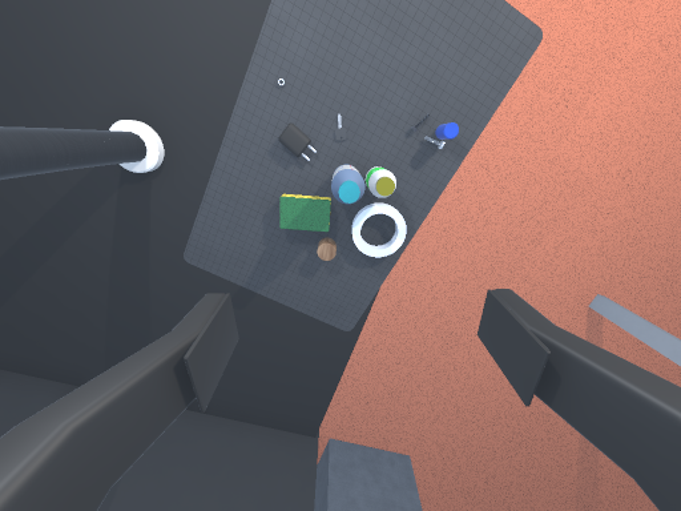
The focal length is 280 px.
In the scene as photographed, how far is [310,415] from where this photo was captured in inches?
30.95

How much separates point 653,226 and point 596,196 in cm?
33.5

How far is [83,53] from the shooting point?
466 millimetres

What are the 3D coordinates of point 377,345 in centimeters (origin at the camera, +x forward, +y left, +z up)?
(148.6, -19.5, -47.9)

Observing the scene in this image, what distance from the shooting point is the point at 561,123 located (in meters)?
1.091

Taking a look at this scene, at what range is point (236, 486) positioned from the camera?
0.654 m

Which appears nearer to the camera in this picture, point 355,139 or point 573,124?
point 355,139

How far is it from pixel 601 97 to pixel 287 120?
127.2cm

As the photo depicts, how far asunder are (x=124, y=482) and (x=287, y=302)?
0.510 metres

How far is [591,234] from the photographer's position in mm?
1264

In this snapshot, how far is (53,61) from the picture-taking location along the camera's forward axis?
1.543 ft

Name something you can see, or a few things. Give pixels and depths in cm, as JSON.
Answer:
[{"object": "cylinder", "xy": [326, 249], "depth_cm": 56.1}, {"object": "sponge", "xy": [305, 212], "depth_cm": 53.5}, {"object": "bottle", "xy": [347, 188], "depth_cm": 38.7}, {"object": "charger", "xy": [295, 140], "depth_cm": 49.6}, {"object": "key", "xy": [341, 131], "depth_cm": 51.0}]

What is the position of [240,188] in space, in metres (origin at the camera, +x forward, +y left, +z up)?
(0.550, 0.198, 0.133)

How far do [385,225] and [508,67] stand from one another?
342mm

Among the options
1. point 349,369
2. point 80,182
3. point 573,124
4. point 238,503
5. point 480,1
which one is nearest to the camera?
point 480,1

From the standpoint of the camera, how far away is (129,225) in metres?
0.577

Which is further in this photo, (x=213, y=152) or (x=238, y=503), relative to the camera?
(x=238, y=503)

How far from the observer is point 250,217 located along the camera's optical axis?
1.877 feet
